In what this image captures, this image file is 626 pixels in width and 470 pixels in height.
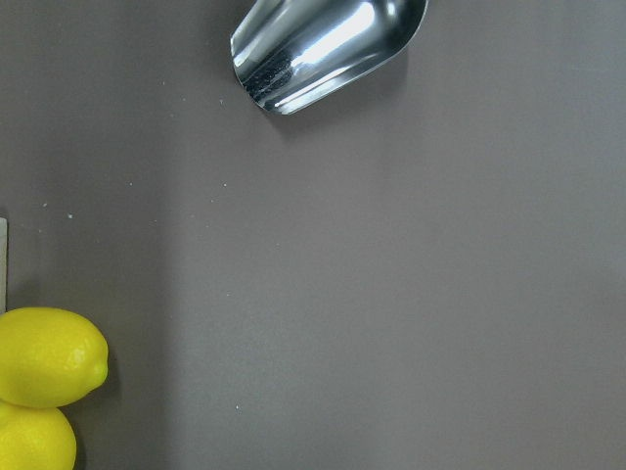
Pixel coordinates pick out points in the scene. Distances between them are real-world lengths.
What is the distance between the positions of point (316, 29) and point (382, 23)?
0.048m

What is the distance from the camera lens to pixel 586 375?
0.399 metres

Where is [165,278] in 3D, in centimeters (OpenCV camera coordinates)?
(-11.7, 3.5, 35.5)

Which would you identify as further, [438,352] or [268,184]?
[438,352]

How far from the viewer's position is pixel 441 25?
35.5cm

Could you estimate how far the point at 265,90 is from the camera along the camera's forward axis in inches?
13.17

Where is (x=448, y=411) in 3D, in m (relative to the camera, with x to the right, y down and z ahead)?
(0.116, 0.154, 0.390)

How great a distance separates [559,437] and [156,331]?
1.191 feet

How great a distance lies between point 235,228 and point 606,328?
1.094ft

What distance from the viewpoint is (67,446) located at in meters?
0.328

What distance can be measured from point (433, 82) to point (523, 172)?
10.6 cm

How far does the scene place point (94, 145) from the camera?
0.340 meters

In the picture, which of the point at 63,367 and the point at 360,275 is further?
the point at 360,275

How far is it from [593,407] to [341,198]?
29.6 centimetres

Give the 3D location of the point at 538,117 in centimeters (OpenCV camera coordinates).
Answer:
(18.3, -9.5, 37.0)

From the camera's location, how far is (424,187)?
0.367 m

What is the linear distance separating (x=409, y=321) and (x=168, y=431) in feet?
0.711

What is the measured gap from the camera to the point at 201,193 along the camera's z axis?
0.351 metres

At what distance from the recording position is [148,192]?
1.139ft

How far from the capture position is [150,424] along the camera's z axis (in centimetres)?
36.6

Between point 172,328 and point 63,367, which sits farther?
point 172,328
